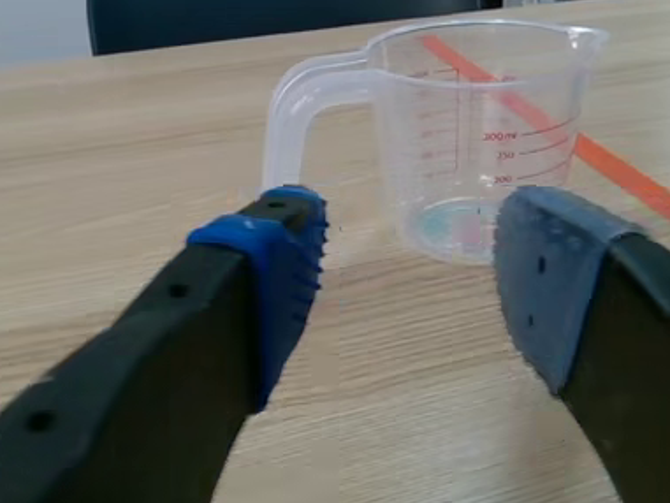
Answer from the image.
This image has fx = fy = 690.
**Question:** please estimate depth for the point at (648, 146)
Give it in inches. Roughly is fine.
**Answer:** 15 inches.

**Question:** please estimate depth for the point at (577, 380)
Give it in inches. Roughly is fine.
**Answer:** 5 inches.

**Question:** please estimate depth for the point at (419, 113)
Give it in inches. Roughly is fine.
**Answer:** 10 inches.

**Question:** please estimate depth for the point at (373, 217)
Give it in inches. Roughly is fine.
**Answer:** 13 inches.

**Question:** please estimate depth for the point at (145, 160)
Give it in inches. Roughly is fine.
**Answer:** 16 inches.

